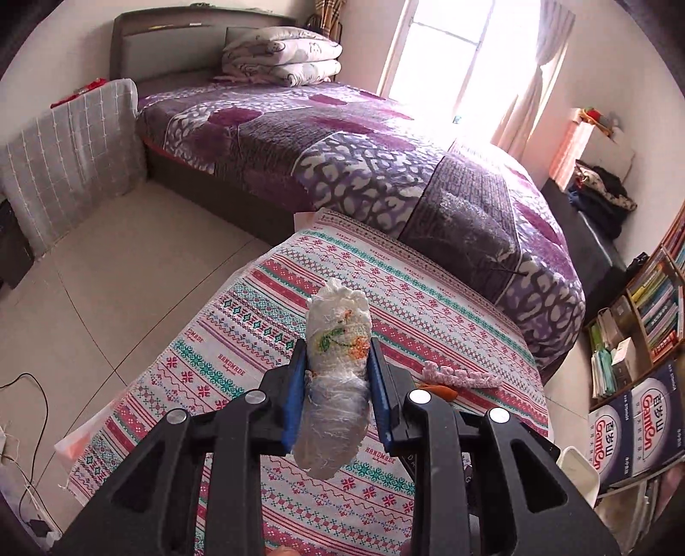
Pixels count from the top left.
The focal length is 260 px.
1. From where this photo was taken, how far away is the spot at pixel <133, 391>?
225 millimeters
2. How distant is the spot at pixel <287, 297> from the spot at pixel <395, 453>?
332 millimeters
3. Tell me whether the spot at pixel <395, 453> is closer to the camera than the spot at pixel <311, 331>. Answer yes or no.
yes
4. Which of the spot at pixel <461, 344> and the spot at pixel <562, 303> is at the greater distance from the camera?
the spot at pixel <562, 303>
